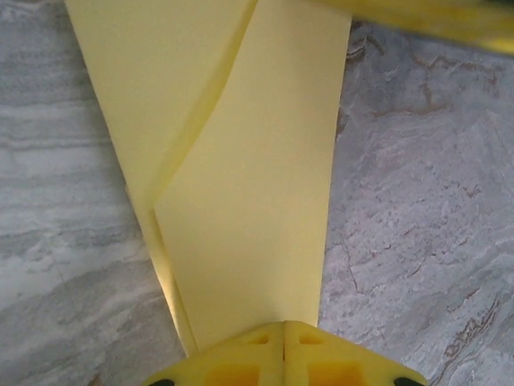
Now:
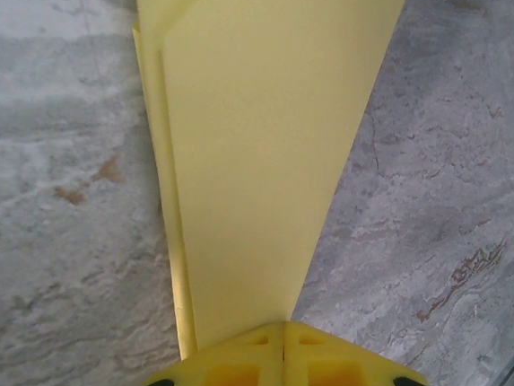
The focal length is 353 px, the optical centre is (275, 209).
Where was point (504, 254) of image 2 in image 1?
[497, 313]
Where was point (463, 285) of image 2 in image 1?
[457, 358]
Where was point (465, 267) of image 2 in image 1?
[457, 340]
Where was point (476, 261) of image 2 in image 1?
[469, 331]
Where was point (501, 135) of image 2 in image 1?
[482, 208]
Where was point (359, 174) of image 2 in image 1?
[338, 300]
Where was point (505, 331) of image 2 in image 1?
[507, 382]
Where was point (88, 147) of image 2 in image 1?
[72, 376]
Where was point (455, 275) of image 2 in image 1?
[447, 351]
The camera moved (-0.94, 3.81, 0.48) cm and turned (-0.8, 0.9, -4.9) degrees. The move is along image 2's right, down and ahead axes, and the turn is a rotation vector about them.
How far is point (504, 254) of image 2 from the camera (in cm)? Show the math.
In image 1: (497, 313)
Lens distortion: small
Corrected for the turn = (497, 313) rotated by (0.8, -0.9, 4.9) degrees = (479, 325)
Shift in y = 325 - 254 = 71 px
Pixels from centre = 325 - 209 = 116 px
Depth = (focal length * move down - pixels from centre * move ahead) / shift = (353 * 3.81 - 116 * 0.48) / 71 = (1344.93 - 55.68) / 71 = 1289.25 / 71 = 18.2 cm
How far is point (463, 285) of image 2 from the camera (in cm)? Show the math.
In image 1: (457, 358)
Lens distortion: small
Corrected for the turn = (457, 358) rotated by (0.8, -0.9, 4.9) degrees = (436, 366)
Shift in y = 366 - 285 = 81 px
Pixels from centre = 366 - 209 = 157 px
Depth = (focal length * move down - pixels from centre * move ahead) / shift = (353 * 3.81 - 157 * 0.48) / 81 = (1344.93 - 75.36) / 81 = 1269.57 / 81 = 15.7 cm
